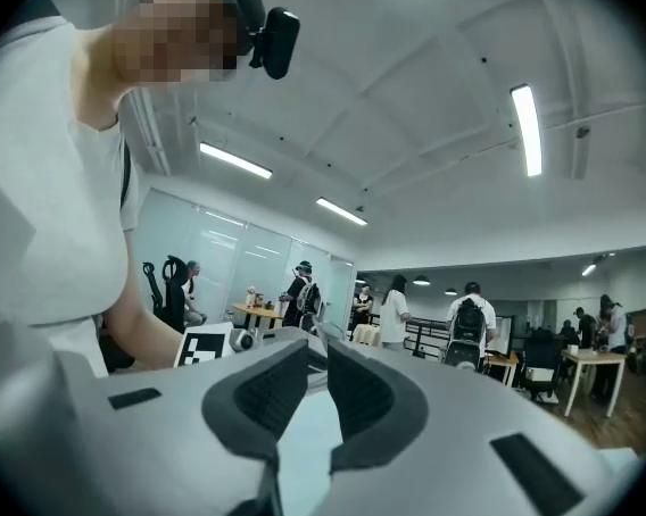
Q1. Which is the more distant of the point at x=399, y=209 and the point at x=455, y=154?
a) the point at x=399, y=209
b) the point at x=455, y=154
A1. a) the point at x=399, y=209

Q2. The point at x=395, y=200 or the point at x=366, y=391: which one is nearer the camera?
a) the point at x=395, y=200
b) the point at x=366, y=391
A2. b) the point at x=366, y=391

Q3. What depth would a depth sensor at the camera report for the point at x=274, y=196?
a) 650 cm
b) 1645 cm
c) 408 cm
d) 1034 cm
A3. c) 408 cm

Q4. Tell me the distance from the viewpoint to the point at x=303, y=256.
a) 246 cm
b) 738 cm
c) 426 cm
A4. c) 426 cm

